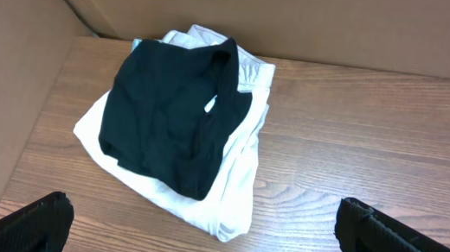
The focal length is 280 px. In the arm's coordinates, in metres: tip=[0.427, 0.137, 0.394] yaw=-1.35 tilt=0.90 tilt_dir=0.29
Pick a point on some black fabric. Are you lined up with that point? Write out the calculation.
Black fabric: at (163, 137)
Spot straight below the gripper: (222, 232)
Error right in the picture ≈ -0.081 m
Error up in the picture ≈ 0.126 m
Picture right, in the arm's axes = (cos(yaw), sin(yaw)) = (cos(-1.35), sin(-1.35)) = (0.219, -0.976)
Picture up, in the arm's axes = (-sin(yaw), cos(yaw)) = (0.976, 0.219)
Move = error right × picture right + error up × picture up = -0.081 × (0.219, -0.976) + 0.126 × (0.976, 0.219) = (0.105, 0.107) m
New position = tip + move = (0.427, 0.137) + (0.105, 0.107) = (0.532, 0.244) m
Distance to move = √(0.105² + 0.107²) = 0.150 m
Lined up (within 0.02 m)? 0.150 ≥ 0.02, so no
